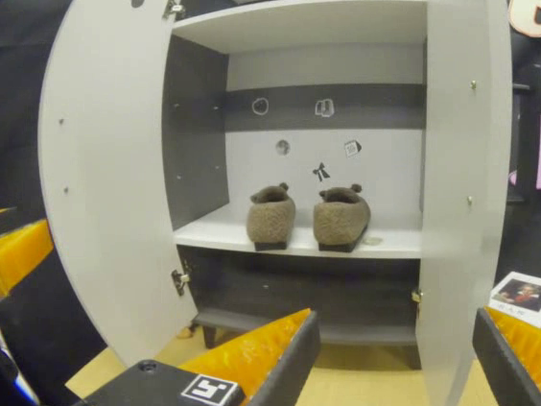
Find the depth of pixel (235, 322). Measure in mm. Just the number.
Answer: 589
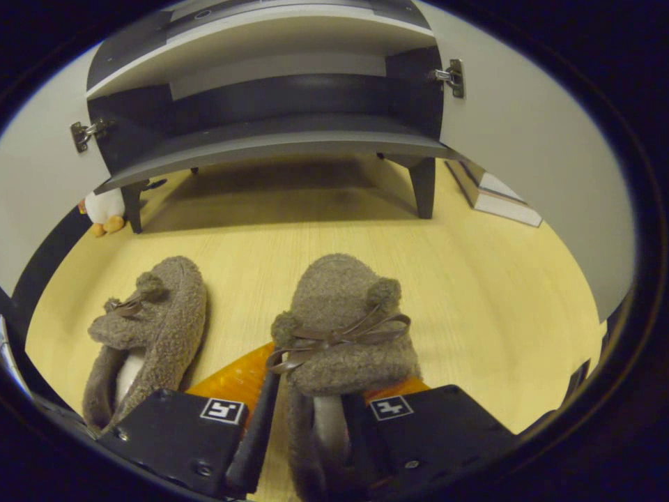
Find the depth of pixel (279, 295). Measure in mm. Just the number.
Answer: 206
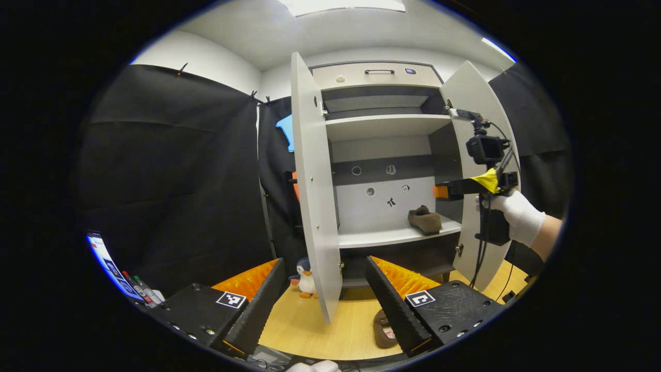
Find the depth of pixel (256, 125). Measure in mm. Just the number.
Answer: 1013
